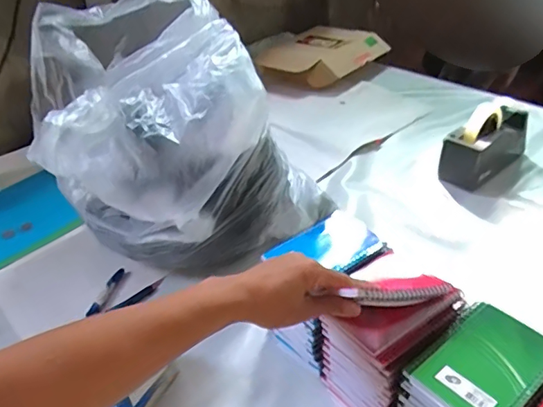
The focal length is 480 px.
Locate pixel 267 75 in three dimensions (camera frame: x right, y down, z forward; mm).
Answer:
(-11, -355, 1336)

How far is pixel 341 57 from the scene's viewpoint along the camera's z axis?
1.29m

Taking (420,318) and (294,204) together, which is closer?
(420,318)

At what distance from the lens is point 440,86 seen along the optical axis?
48.76 inches

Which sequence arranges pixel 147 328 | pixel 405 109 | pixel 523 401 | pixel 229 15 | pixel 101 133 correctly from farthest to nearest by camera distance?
pixel 229 15 → pixel 405 109 → pixel 101 133 → pixel 523 401 → pixel 147 328

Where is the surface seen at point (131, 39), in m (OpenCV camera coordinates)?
(-0.220, -0.259, 0.752)

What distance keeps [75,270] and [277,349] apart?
0.40 metres

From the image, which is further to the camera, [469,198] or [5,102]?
[5,102]

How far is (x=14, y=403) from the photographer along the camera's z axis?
1.018 feet

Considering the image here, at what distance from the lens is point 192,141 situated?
1.838 feet

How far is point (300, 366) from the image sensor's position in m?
0.61

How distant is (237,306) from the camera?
1.343 ft

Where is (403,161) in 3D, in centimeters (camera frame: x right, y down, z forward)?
(27.2, -8.6, 99.8)

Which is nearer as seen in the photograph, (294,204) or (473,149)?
(294,204)

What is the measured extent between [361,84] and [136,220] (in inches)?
32.85

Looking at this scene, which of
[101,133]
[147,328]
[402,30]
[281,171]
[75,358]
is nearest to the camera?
[75,358]

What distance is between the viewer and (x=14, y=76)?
93.9 cm

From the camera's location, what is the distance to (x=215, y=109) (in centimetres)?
57.2

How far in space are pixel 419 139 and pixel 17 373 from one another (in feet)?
3.03

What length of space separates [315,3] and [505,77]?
0.67 m

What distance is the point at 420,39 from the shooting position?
1958mm

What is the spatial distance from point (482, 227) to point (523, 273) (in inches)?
4.61

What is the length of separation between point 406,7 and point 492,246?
133.5cm
